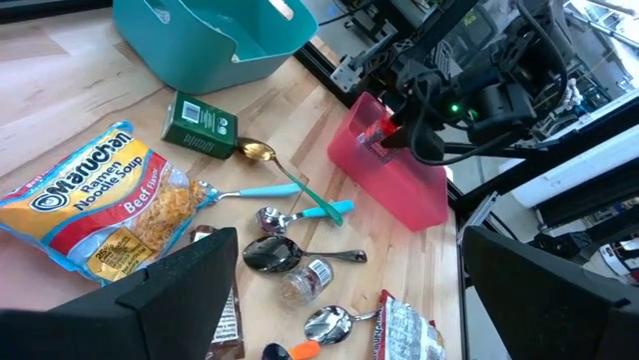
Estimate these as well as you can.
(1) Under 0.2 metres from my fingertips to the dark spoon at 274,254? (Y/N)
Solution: N
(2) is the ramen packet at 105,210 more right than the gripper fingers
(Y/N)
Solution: N
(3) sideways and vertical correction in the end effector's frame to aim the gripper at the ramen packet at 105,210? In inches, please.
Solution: 7.2 left; 2.1 down
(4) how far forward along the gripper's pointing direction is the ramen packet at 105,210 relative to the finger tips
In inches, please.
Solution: 5.3
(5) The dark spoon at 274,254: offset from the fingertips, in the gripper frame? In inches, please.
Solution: 2.6 left; 5.9 down; 8.9 forward
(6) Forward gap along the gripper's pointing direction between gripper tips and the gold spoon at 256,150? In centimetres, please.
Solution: 32.9
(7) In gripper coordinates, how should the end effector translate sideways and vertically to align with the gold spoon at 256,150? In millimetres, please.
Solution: 101 left; 53 down
